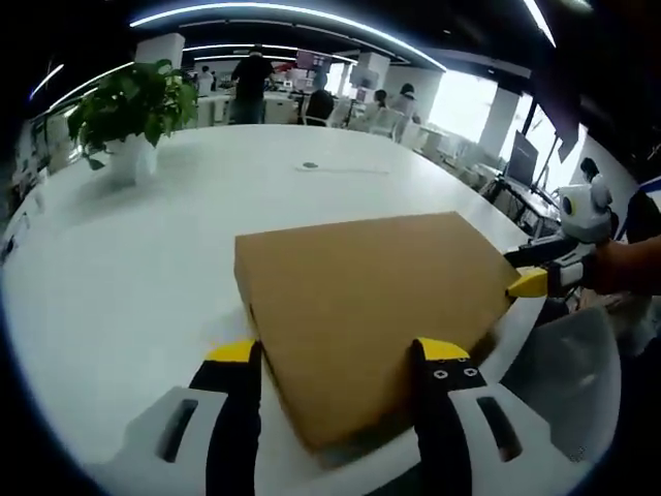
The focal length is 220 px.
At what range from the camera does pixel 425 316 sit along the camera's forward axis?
0.131 m

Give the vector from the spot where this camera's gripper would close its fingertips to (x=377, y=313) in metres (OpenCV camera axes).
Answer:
(0.026, -0.010, 0.001)

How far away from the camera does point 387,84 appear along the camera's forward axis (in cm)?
525.2

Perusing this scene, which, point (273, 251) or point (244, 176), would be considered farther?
point (244, 176)

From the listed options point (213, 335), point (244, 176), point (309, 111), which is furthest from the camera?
point (309, 111)

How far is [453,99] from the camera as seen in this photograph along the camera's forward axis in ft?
12.871

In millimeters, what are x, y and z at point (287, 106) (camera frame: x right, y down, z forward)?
(-713, -1948, 2550)

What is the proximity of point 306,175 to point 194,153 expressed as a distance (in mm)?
373

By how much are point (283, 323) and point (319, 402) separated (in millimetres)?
45

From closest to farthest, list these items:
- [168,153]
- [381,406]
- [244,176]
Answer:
[381,406] → [244,176] → [168,153]

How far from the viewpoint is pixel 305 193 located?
42.5 cm

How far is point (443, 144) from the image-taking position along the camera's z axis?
4153 mm

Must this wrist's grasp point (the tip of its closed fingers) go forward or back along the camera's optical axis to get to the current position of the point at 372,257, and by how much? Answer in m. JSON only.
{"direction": "forward", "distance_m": 0.036}

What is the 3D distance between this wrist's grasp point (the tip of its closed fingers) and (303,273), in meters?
0.040

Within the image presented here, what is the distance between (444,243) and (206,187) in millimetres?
432

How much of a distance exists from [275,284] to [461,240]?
201 mm

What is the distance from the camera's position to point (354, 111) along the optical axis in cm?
336.8

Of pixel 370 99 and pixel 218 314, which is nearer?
pixel 218 314

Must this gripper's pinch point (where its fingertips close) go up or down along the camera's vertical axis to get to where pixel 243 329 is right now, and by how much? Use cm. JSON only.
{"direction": "down", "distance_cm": 3.3}

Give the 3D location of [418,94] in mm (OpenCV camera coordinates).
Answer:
(2180, -4113, 4583)

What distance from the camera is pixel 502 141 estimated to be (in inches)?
130.18

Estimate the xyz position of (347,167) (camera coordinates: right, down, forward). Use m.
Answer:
(0.025, -0.221, 0.590)

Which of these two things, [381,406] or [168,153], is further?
[168,153]

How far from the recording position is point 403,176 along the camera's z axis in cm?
65.5

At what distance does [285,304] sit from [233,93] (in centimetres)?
301.0

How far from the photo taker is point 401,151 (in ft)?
3.176

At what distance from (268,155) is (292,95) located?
3249mm
